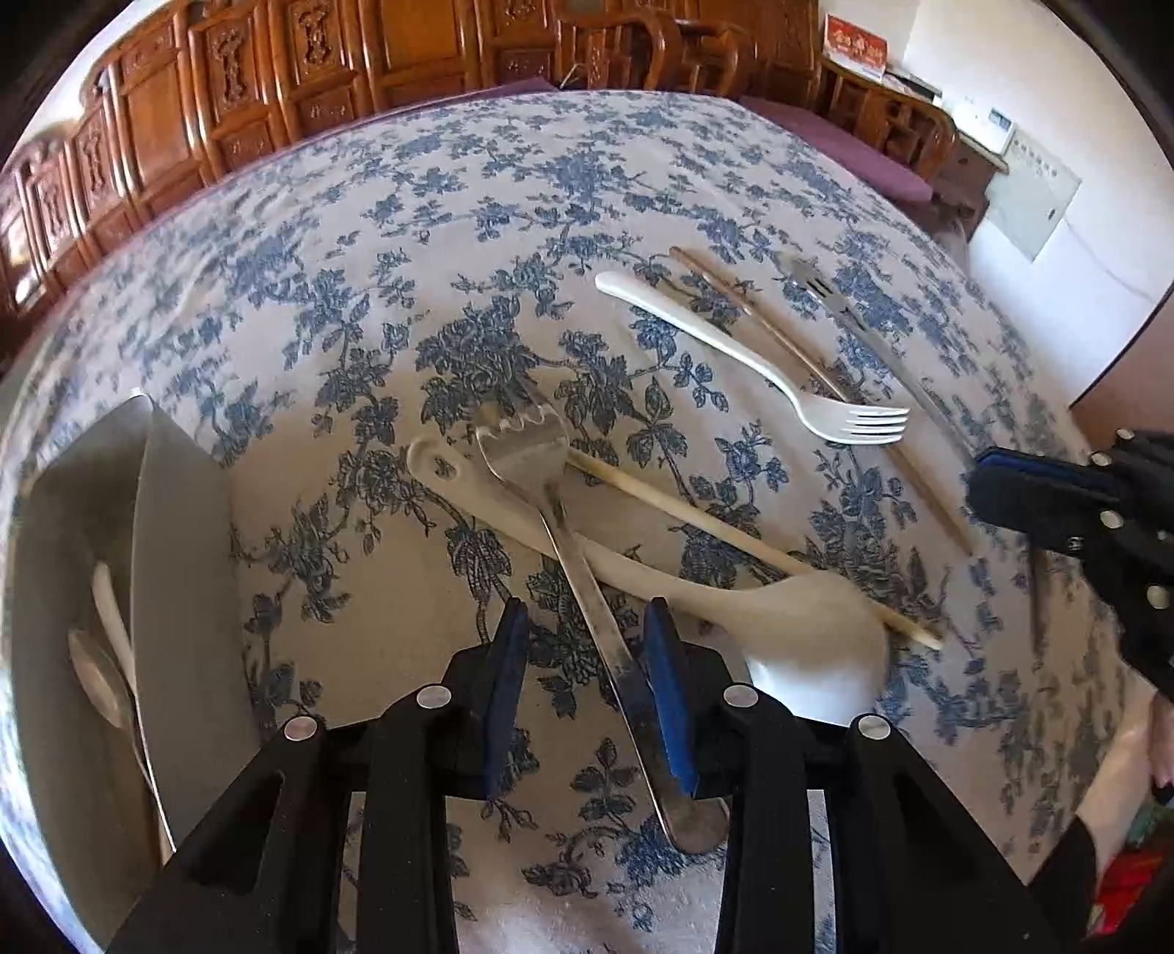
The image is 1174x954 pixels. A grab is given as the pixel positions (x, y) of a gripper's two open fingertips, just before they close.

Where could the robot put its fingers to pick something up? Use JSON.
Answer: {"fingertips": [[454, 487], [600, 454]]}

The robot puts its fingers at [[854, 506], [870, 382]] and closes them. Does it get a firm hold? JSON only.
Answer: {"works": true}

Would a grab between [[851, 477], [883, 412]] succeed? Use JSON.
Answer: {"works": true}

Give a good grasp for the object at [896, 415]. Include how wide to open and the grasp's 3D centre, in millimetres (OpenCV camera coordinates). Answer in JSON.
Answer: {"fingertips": [[847, 483], [872, 394]], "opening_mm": 56, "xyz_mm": [114, -27, 160]}

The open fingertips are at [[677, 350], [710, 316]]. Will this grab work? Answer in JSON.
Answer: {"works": true}

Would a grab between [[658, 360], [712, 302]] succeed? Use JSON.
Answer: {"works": true}

